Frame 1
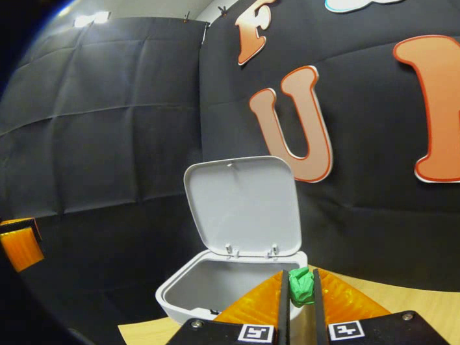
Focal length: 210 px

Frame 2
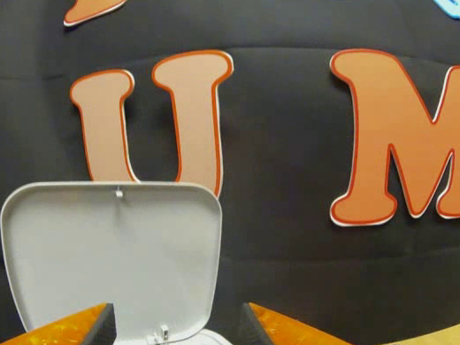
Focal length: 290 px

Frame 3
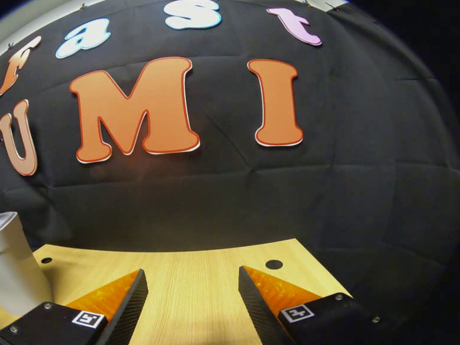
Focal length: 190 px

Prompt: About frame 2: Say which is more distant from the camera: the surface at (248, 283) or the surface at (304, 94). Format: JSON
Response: {"result": "surface at (248, 283)"}

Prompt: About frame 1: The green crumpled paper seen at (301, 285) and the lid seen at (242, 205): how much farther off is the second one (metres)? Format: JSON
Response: {"result_m": 0.227}

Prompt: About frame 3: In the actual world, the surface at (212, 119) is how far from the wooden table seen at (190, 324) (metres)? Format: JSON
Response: {"result_m": 0.565}

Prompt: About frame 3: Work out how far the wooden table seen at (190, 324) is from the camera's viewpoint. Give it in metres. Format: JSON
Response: {"result_m": 0.265}

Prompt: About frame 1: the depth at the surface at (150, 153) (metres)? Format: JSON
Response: {"result_m": 0.755}

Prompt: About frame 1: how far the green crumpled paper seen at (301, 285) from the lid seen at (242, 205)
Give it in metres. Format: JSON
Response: {"result_m": 0.229}

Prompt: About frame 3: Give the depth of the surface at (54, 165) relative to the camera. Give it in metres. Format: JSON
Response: {"result_m": 0.408}

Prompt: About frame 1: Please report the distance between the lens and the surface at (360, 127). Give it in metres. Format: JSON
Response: {"result_m": 0.350}

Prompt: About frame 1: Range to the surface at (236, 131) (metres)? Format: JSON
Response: {"result_m": 0.722}

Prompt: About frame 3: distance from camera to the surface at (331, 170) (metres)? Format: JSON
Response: {"result_m": 0.607}

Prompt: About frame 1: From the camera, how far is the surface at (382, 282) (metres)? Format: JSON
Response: {"result_m": 0.376}

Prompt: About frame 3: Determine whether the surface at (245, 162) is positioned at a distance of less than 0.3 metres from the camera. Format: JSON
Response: {"result": false}

